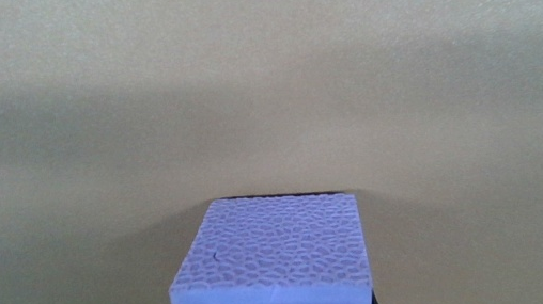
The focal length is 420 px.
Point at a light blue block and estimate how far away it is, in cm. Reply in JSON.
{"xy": [270, 290], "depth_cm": 11.7}
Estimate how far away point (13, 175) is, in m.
0.171
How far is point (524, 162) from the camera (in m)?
0.178
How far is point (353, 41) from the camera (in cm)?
16.3
